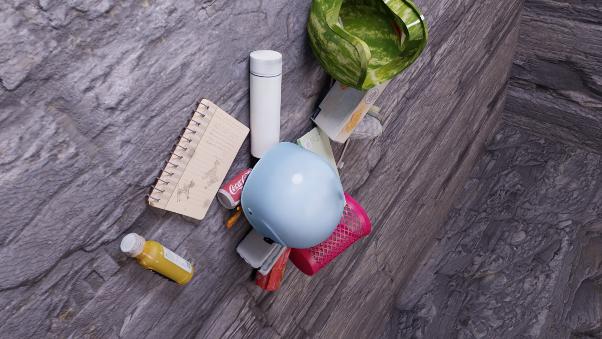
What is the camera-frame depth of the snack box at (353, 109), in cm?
110.6
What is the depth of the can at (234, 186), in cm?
96.9
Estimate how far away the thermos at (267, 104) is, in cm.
92.4
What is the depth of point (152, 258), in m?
0.819
